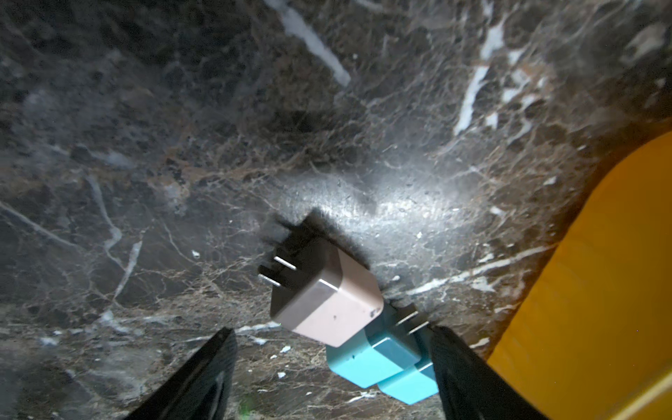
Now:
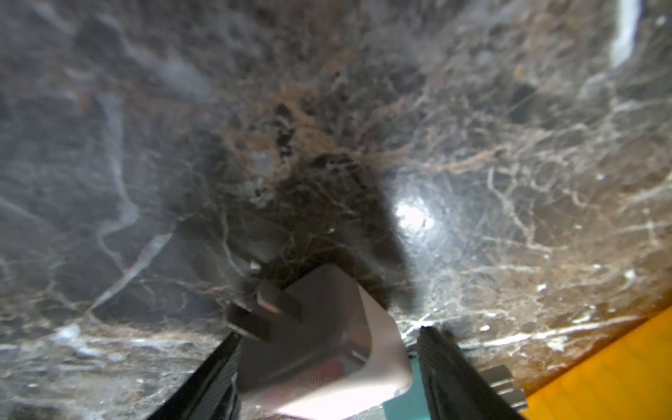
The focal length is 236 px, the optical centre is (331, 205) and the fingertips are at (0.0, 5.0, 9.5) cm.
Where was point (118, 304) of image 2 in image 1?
[128, 292]
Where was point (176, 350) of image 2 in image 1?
[173, 323]
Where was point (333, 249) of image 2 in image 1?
[238, 234]
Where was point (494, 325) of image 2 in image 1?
[402, 274]
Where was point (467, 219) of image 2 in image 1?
[315, 196]
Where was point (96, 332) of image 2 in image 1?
[122, 314]
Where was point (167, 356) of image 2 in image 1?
[169, 328]
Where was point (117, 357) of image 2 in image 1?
[139, 332]
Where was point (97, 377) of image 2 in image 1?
[132, 349]
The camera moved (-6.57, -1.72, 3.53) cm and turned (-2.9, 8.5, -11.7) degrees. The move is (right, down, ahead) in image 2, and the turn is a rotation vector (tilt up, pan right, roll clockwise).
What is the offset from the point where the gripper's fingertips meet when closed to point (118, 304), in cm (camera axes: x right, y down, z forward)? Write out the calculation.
Same point in image 1: (128, 292)
Lens distortion: small
With the camera's turn undone = (128, 292) rotated by (2.9, -8.5, 11.7) degrees = (46, 239)
Shift in x = 46 − 118 = -72 px
Pixels from centre = 46 − 331 = -285 px
Depth = (focal length × move right − pixels from centre × move ahead) / shift = (236 × (-6.57) − (-285) × 3.53) / (-72) = (-1550.52 − (-1006.05)) / (-72) = -544.47 / (-72) = 7.6 cm
Right of the camera ≈ -6.9 cm
Down from the camera ≈ 3.0 cm
From the fingertips = (right, down, depth) − fingertips = (-6.9, 3.0, 7.6) − (0.0, 5.0, 9.5) = (-6.9, -2.0, -1.9) cm
Is that point where the fingertips would close? no
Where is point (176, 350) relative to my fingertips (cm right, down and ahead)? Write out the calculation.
Same point in image 1: (173, 323)
Lens distortion: small
With the camera's turn undone = (173, 323) rotated by (2.9, -8.5, 11.7) degrees = (98, 281)
Shift in x = 98 − 176 = -78 px
Pixels from centre = 98 − 331 = -233 px
Depth = (focal length × move right − pixels from centre × move ahead) / shift = (236 × (-6.57) − (-233) × 3.53) / (-78) = (-1550.52 − (-822.49)) / (-78) = -728.03 / (-78) = 9.3 cm
Right of the camera ≈ -6.1 cm
Down from the camera ≈ 5.4 cm
From the fingertips = (right, down, depth) − fingertips = (-6.1, 5.4, 9.3) − (0.0, 5.0, 9.5) = (-6.1, 0.4, -0.2) cm
Is that point where the fingertips would close? no
